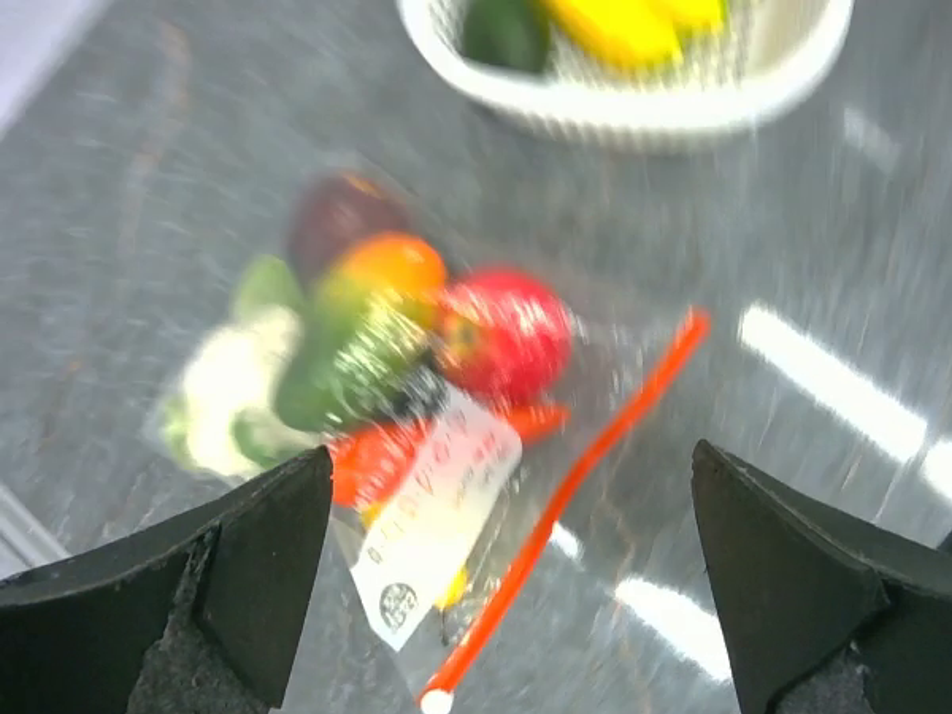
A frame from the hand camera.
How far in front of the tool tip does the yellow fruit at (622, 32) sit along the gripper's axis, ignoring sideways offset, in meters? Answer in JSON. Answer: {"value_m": 0.325}
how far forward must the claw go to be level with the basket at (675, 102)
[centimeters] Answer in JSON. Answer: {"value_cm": 24.4}
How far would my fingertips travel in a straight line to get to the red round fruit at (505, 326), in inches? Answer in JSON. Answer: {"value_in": 8.0}
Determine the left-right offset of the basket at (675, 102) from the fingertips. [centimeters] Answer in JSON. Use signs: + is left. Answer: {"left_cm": -8.6}
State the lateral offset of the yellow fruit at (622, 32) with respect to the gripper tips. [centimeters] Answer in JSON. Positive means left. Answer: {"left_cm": -6.7}
